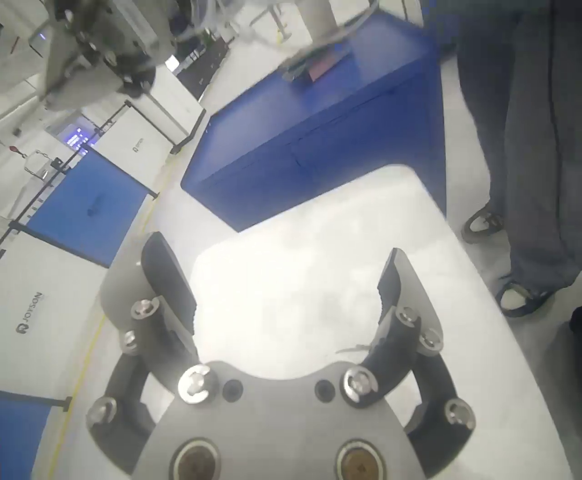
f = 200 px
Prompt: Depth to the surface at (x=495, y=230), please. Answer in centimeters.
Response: 73.9 cm.

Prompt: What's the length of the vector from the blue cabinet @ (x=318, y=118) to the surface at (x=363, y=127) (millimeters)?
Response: Around 94 mm.

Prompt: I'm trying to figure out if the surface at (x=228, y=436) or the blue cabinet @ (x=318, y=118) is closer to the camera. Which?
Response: Looks like the surface at (x=228, y=436).

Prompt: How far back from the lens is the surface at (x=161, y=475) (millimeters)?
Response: Estimated at 44 mm.

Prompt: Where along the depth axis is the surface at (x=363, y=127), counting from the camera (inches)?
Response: It's about 16.2 in away.

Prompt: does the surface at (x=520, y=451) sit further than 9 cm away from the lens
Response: yep

